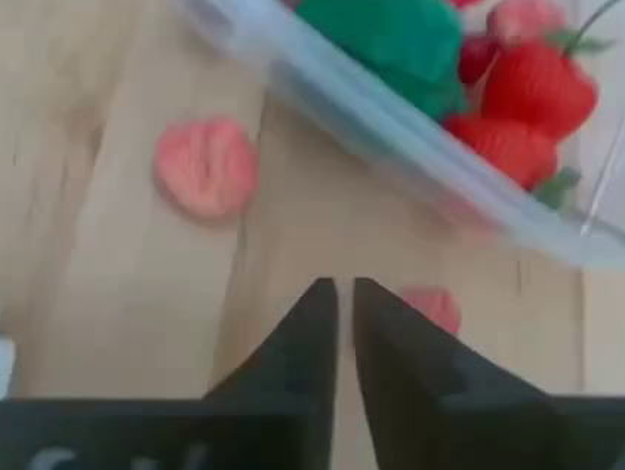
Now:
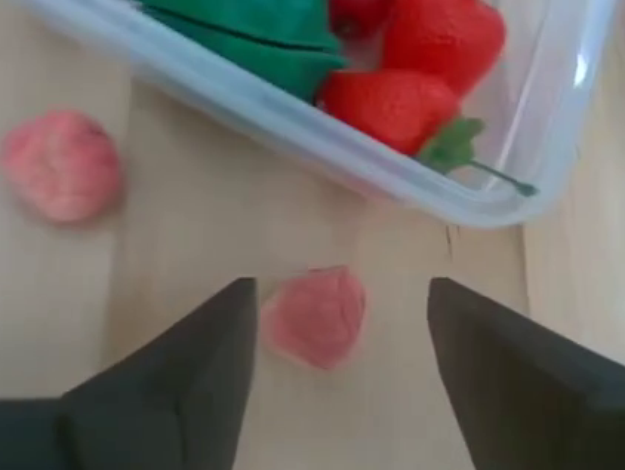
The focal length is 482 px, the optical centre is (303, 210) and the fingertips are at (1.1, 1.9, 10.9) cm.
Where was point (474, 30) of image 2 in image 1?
[573, 94]
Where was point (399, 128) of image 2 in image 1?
[511, 170]
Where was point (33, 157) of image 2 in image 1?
[191, 154]
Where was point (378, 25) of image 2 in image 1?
[478, 79]
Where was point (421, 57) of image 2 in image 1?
[527, 110]
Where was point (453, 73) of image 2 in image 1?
[552, 129]
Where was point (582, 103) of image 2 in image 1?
out of view
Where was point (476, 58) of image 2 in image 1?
[570, 119]
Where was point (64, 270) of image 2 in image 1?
[196, 257]
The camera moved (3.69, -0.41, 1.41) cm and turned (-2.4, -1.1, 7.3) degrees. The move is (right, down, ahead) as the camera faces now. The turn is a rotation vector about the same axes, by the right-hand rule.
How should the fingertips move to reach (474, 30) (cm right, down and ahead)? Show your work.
Match in image 1: (573, 94)
Lens distortion: small
Without the rotation = (573, 94) rotated by (2.4, 1.1, -7.3) degrees = (570, 36)
Disparity in x = 570 − 474 = 96 px
Pixels from centre = 570 − 303 = 267 px
Depth = (focal length × move right − pixels from centre × move ahead) / disparity = (482 × 3.69 − 267 × 1.41) / 96 = (1778.58 − 376.47) / 96 = 1402.11 / 96 = 14.6 cm
Right of the camera = (x − centre x) × depth / focal length = (474 − 303) × 14.6 / 482 = 5.2 cm
Down from the camera = (y − centre y) × depth / focal length = (30 − 210) × 14.6 / 482 = -5.5 cm
From the fingertips = (right, down, depth) − fingertips = (5.2, -5.5, 14.6) − (1.1, 1.9, 10.9) = (4.1, -7.4, 3.7) cm
Would closing now pinch that exact spot? no
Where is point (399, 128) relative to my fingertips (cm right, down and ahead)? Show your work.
Match in image 1: (511, 170)
Lens distortion: small
Without the rotation = (511, 170) rotated by (2.4, 1.1, -7.3) degrees = (515, 122)
Disparity in x = 515 − 399 = 116 px
Pixels from centre = 515 − 303 = 212 px
Depth = (focal length × move right − pixels from centre × move ahead) / disparity = (482 × 3.69 − 212 × 1.41) / 116 = (1778.58 − 298.92) / 116 = 1479.66 / 116 = 12.8 cm
Right of the camera = (x − centre x) × depth / focal length = (399 − 303) × 12.8 / 482 = 2.5 cm
Down from the camera = (y − centre y) × depth / focal length = (128 − 210) × 12.8 / 482 = -2.2 cm
From the fingertips = (right, down, depth) − fingertips = (2.5, -2.2, 12.8) − (1.1, 1.9, 10.9) = (1.4, -4.1, 1.9) cm
Would closing now pinch that exact spot? no
